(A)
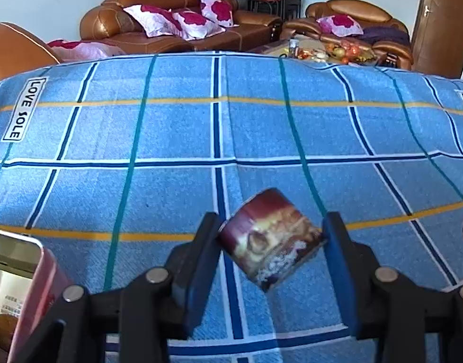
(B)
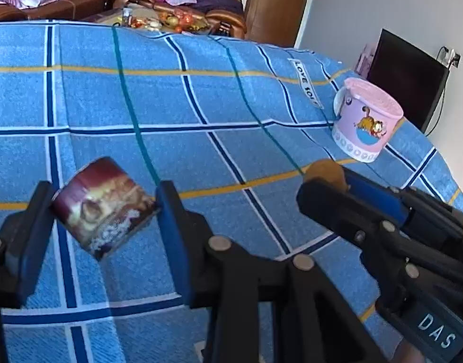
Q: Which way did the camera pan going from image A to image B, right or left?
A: right
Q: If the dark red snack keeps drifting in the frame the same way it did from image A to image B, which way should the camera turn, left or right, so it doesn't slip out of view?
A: left
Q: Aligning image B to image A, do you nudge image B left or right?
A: right
